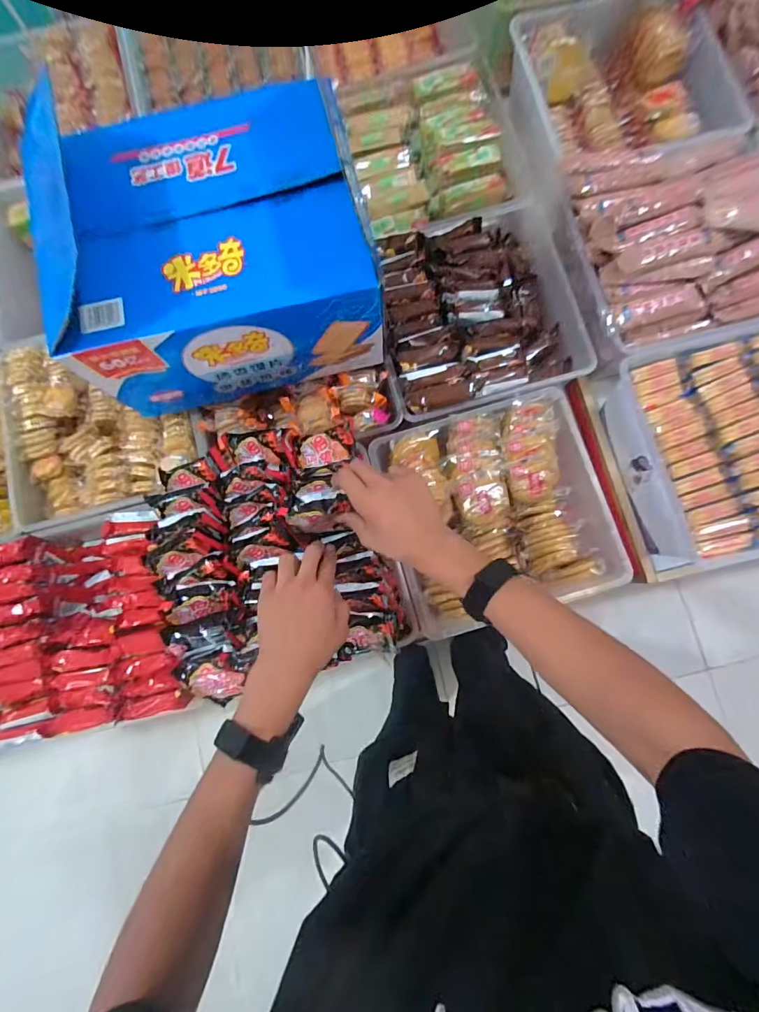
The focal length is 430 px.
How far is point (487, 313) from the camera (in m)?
0.61
